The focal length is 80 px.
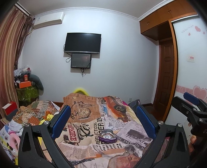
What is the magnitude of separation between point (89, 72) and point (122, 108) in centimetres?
101.1

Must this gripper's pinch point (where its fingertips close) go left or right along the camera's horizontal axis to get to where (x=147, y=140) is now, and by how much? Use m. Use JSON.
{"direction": "right", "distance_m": 0.251}

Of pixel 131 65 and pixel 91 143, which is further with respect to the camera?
pixel 131 65

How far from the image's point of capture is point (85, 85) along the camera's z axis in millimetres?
1621

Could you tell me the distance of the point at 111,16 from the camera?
1.431 meters

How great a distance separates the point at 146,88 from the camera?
1969 millimetres

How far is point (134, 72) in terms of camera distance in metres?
1.799

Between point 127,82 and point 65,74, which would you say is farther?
point 127,82

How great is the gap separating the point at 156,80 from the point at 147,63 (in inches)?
23.32

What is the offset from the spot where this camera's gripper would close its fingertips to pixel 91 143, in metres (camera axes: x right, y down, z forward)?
(-0.062, 0.270, 0.180)

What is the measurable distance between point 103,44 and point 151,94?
1917 millimetres

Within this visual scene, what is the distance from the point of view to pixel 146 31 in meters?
1.432

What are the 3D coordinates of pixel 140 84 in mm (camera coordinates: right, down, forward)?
(947, 41, 1902)

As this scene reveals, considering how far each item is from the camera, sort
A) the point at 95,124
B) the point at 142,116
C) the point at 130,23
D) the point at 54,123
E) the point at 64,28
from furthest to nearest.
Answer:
the point at 130,23 > the point at 64,28 > the point at 95,124 > the point at 142,116 > the point at 54,123

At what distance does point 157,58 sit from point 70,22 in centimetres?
248.5

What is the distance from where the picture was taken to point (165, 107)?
4.947ft

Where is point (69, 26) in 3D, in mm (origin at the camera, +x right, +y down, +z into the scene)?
(-750, -1251, 1304)

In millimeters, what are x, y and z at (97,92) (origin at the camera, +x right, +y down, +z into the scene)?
(-137, 207, 1705)

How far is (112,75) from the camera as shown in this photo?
5.581 feet

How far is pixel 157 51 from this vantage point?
182.8 cm

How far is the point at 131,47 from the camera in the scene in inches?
65.83

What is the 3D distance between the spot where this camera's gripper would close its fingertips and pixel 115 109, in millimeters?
808

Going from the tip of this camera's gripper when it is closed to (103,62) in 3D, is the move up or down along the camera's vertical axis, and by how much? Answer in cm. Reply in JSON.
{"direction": "up", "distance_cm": 46.0}

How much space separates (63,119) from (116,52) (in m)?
1.731

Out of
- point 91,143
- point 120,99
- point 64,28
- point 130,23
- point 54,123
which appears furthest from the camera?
point 130,23

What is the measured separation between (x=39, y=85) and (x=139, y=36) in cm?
264.0
